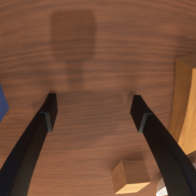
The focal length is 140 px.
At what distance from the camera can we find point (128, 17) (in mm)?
96

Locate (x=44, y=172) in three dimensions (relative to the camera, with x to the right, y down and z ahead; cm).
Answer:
(-9.4, 13.6, 21.1)

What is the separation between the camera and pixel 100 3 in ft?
0.29

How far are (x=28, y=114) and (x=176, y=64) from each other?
0.539ft

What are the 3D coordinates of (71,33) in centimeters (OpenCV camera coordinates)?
(-2.0, -5.1, 9.9)

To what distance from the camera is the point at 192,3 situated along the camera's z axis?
89 mm

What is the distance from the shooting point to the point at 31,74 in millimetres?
113

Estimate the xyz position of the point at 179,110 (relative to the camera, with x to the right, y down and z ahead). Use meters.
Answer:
(0.092, 0.014, 0.135)

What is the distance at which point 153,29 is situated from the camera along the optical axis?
10.3cm

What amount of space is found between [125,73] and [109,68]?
16 mm

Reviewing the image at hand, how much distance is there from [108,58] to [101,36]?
0.79 inches

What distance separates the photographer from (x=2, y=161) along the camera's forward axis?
191 millimetres

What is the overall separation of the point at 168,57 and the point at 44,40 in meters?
0.11

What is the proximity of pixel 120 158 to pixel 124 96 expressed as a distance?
115mm

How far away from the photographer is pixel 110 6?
0.09 meters

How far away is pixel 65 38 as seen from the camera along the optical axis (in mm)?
100

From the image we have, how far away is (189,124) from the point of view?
0.438ft

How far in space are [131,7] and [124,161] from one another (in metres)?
0.20
